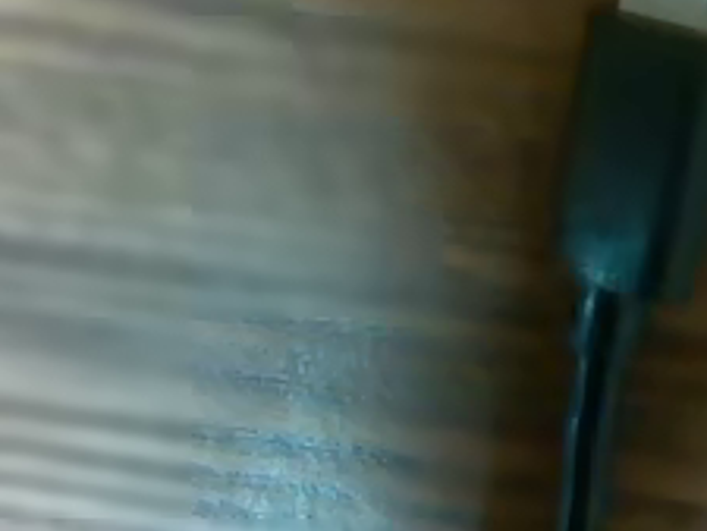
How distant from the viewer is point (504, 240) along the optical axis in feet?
0.279

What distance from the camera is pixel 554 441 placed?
0.090 m

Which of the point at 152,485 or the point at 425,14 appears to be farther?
the point at 152,485

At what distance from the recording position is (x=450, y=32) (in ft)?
0.264

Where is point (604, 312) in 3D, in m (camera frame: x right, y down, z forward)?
(0.021, 0.004, 0.083)

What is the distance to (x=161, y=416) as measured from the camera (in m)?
0.099

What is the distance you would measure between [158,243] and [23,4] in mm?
22

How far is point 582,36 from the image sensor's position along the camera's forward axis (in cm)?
7.8

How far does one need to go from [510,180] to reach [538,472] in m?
0.027

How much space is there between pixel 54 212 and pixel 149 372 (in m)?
0.016

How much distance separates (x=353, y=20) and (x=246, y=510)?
47mm

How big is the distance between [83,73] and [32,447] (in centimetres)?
3.6

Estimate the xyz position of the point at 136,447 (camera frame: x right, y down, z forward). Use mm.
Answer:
(-19, 17, 100)

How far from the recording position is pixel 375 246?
0.088m

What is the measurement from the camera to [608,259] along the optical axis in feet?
0.247

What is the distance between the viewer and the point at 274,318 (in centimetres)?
9.3

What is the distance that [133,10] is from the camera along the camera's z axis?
0.087 meters

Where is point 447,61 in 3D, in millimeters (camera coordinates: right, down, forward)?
(8, -16, 81)
